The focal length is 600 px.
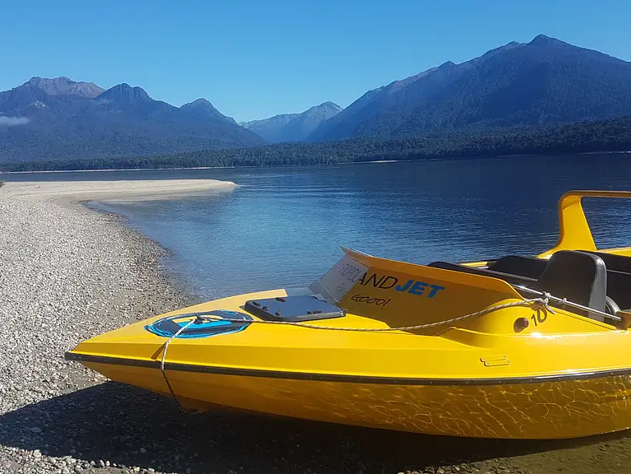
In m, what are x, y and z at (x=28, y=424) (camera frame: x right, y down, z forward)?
(-2.37, 1.55, 4.81)

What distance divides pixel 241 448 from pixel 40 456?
1.52 m

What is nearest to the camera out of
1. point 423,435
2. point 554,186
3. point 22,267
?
point 423,435

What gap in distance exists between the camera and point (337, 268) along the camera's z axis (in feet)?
19.9

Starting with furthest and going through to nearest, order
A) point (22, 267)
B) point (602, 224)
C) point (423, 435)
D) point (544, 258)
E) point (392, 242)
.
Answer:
point (602, 224) → point (392, 242) → point (22, 267) → point (544, 258) → point (423, 435)

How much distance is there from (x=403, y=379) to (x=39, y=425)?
9.93ft

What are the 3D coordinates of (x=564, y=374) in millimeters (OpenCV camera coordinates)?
(1743, 962, 4321)

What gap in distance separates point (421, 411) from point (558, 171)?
201ft

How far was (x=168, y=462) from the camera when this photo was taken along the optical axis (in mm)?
4468

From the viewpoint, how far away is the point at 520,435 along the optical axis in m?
4.61

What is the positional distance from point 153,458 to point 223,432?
26.2 inches

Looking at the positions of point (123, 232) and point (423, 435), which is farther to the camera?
point (123, 232)

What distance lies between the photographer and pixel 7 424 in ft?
15.7

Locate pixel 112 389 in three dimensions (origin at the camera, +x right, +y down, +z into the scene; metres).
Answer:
(-1.98, 1.48, 5.70)

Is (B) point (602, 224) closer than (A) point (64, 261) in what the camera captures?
No

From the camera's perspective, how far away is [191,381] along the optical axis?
13.9 ft

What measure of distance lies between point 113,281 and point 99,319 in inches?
134

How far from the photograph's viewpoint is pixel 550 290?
17.4ft

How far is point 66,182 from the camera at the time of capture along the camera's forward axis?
68481 mm

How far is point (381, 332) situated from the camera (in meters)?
4.60

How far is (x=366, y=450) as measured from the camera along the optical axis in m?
4.89

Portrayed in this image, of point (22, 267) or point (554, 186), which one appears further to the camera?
point (554, 186)

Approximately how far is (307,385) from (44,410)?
2.59m
